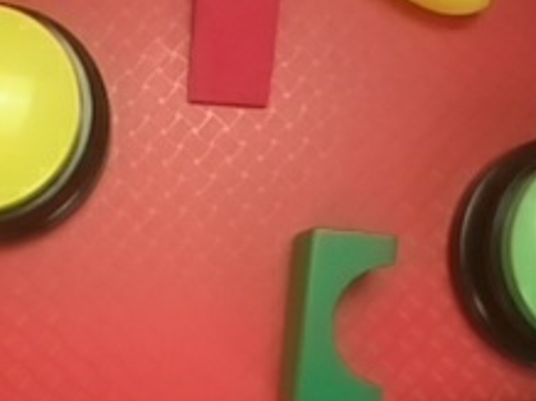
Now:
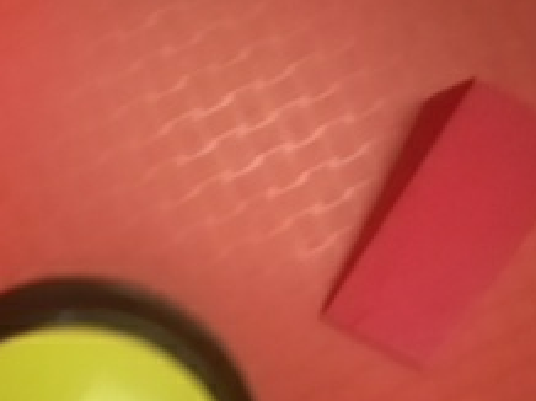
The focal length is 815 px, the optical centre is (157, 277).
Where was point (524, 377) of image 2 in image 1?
[333, 87]
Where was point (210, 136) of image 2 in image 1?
[77, 25]
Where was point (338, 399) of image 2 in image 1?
[221, 147]
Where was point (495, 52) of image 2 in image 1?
out of view
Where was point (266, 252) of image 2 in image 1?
[139, 77]
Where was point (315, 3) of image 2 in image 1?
out of view
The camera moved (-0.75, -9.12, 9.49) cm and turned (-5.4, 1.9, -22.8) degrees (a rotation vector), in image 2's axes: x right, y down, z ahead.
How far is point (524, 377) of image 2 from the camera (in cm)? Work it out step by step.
Match in image 1: (333, 87)
Lens distortion: too large to triangulate
Depth ≈ 19.4 cm
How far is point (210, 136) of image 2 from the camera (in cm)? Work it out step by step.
Match in image 1: (77, 25)
Lens distortion: small
With the camera's turn undone = (77, 25) rotated by (5.4, -1.9, 22.8) degrees = (170, -78)
Disparity in y = -78 − 136 = -214 px
Pixels from centre = -78 − 277 = -355 px
Depth = (focal length × move down − pixels from centre × move ahead) ÷ disparity = (815 × (-9.12) − (-355) × 9.49) ÷ (-214) = (-7432.8 − (-3368.95)) ÷ (-214) = -4063.85 ÷ (-214) = 19.0 cm
